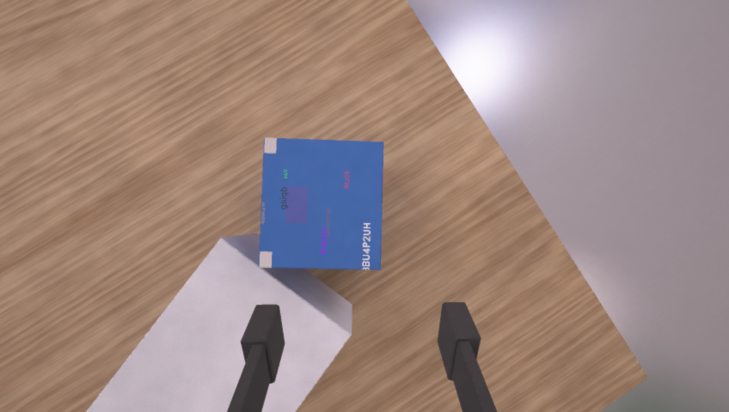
The spot at (400, 251) and the box at (321, 204): which is further from the camera?
Answer: spot at (400, 251)
Tell me if the spot at (61, 151) is farther away than the spot at (303, 205). Yes or no?
Answer: Yes.
Is the spot at (150, 34) out past 10 cm from the camera? Yes or no?
Answer: Yes.
